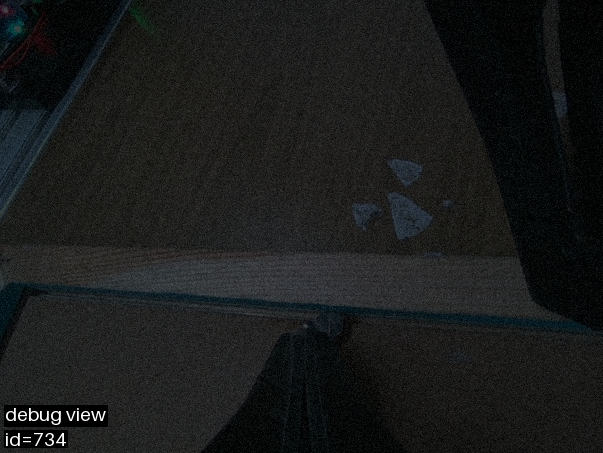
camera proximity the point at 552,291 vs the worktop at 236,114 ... the point at 552,291
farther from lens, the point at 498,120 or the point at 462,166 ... the point at 462,166
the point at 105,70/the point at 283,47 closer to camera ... the point at 283,47
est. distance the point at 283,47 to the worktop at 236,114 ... 4 centimeters
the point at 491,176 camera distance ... 12 centimeters
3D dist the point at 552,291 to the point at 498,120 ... 4 centimeters
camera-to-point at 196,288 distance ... 12 centimeters
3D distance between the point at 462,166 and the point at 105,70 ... 21 centimeters
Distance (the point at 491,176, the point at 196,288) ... 10 centimeters
